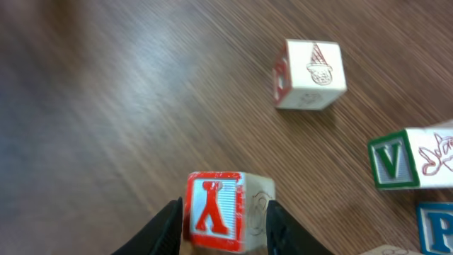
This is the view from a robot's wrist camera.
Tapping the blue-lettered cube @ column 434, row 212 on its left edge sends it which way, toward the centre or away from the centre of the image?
Away from the centre.
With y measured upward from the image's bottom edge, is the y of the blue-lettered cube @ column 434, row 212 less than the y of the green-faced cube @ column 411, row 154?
Yes.
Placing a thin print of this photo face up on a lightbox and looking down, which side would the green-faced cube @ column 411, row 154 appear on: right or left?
Right.
